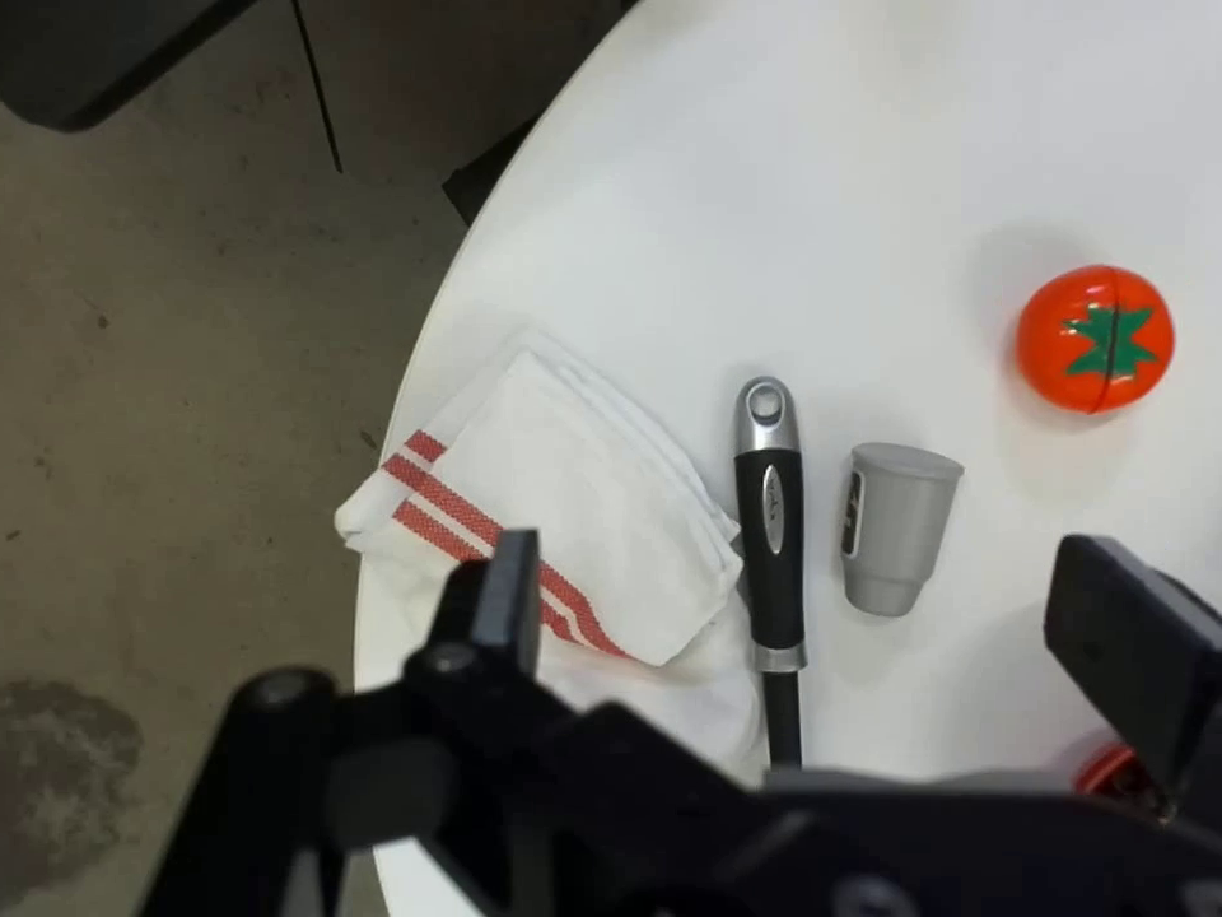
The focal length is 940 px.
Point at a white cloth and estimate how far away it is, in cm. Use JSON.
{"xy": [544, 456], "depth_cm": 42.7}
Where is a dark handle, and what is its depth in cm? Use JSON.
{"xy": [770, 564], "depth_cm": 41.5}
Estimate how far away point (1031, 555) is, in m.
0.436
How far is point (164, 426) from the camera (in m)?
1.329
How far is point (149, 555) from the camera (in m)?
1.360
